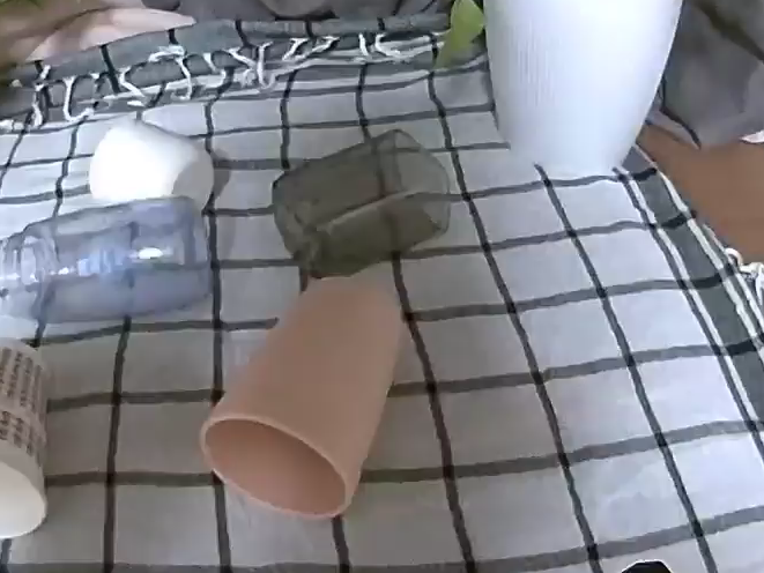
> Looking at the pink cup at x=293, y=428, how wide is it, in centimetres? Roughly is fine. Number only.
7
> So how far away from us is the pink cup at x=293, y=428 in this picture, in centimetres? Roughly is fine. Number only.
29
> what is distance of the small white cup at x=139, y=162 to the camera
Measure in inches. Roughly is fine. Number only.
17
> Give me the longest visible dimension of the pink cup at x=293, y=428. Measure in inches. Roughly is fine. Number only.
5
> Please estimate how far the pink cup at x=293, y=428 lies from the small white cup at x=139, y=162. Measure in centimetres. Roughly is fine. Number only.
24
